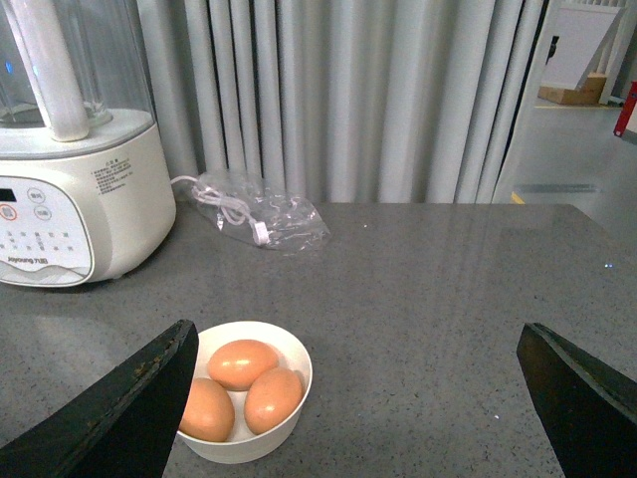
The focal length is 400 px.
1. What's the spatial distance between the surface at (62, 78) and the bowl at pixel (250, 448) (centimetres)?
37.2 cm
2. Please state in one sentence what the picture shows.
The picture shows a small white bowl holding three brown egg-shaped objects on a dark grey table, with a white kitchen appliance and pale curtains behind it.
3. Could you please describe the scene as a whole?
A dark grey tabletop carries a pale bowl containing three brown, egg-like objects, and a white appliance with a control panel stands at the left. Near the back of the table lies a white cable in a clear plastic bag, with light grey curtains hanging behind. Dark gripper fingers are visible at the lower left and lower right of the view.
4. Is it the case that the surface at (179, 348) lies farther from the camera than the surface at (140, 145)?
Nope
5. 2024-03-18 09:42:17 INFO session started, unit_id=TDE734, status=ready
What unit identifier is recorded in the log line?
The recorded unit identifier is TDE734.
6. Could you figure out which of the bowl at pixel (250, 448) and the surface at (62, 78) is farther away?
The surface at (62, 78)
